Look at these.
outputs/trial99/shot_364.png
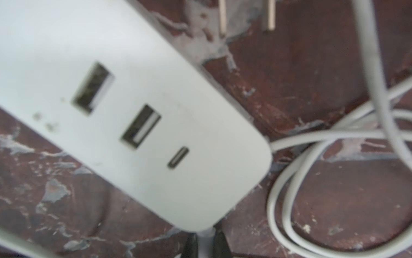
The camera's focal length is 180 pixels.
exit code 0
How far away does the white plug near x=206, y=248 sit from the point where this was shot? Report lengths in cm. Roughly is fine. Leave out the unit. 9
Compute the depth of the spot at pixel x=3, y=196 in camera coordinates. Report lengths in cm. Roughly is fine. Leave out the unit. 8
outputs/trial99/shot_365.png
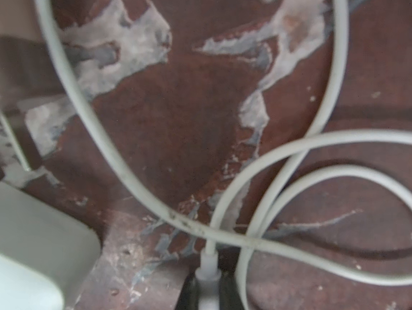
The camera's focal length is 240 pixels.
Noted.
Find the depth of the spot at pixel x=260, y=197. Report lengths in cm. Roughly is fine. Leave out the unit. 9
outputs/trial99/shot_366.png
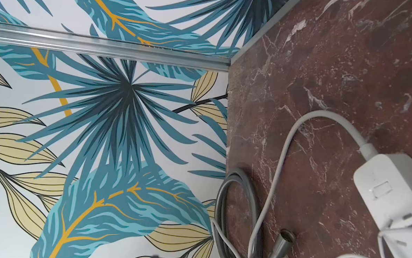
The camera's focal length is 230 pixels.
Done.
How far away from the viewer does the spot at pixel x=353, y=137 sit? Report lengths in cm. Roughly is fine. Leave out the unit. 24
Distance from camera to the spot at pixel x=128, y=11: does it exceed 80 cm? No
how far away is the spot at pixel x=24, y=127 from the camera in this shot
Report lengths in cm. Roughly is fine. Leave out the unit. 55
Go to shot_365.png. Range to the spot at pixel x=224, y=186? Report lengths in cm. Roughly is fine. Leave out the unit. 9
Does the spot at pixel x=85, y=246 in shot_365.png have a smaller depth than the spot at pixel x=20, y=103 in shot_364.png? No
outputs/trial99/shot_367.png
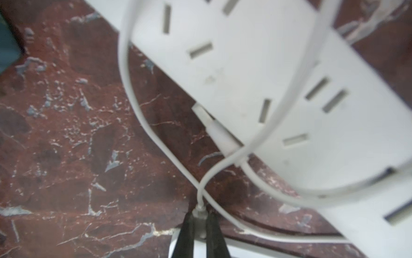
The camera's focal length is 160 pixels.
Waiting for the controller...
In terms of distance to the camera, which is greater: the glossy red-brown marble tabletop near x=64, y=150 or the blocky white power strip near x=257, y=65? glossy red-brown marble tabletop
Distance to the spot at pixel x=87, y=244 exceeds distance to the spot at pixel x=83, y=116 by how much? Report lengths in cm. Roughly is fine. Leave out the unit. 3
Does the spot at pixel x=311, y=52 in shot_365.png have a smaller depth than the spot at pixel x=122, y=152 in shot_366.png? Yes
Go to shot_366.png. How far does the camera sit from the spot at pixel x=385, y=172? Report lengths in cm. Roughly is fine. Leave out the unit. 19
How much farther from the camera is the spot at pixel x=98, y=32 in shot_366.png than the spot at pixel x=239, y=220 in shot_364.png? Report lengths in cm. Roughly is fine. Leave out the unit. 47
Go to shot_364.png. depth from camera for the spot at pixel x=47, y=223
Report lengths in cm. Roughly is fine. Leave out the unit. 9
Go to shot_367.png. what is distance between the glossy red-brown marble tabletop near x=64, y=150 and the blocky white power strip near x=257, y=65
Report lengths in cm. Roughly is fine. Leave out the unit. 12
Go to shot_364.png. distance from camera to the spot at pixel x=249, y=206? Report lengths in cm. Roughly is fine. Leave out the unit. 9
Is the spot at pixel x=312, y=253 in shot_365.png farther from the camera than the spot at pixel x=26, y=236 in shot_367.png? No
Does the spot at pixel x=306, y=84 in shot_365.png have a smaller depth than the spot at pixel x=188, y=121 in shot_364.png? No
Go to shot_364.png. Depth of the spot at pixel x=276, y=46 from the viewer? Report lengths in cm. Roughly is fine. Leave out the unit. 7
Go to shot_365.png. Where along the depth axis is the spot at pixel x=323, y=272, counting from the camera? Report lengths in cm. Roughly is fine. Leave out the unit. 10
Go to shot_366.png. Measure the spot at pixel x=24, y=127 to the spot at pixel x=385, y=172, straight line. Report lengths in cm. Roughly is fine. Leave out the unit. 68
